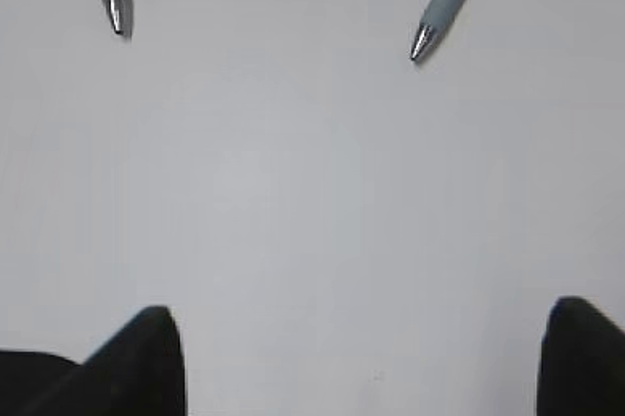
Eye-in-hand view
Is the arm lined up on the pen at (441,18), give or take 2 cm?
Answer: No.
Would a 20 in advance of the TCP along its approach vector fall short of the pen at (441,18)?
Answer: No.
